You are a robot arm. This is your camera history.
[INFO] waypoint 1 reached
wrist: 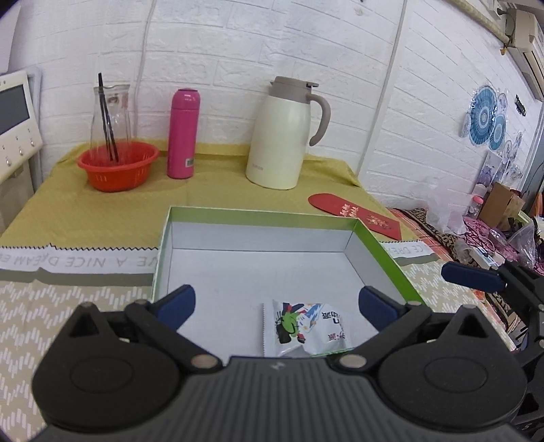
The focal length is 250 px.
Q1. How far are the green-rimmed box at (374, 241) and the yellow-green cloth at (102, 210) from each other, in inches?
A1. 17.4 inches

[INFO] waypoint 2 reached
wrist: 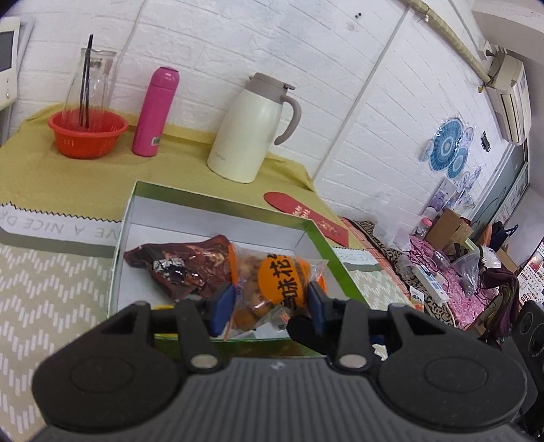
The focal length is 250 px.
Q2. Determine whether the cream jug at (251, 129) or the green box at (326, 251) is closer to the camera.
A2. the green box

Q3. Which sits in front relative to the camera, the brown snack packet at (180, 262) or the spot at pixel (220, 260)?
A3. the brown snack packet at (180, 262)

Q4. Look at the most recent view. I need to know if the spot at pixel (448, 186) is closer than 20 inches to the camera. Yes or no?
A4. no

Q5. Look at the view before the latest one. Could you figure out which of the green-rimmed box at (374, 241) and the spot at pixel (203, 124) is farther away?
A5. the spot at pixel (203, 124)

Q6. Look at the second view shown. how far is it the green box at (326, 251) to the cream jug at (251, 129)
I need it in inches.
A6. 12.8 inches

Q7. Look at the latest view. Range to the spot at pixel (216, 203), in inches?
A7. 13.1 inches

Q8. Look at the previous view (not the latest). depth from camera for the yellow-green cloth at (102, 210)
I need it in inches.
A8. 14.1 inches

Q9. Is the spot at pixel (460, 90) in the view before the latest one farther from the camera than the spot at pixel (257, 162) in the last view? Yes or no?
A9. yes

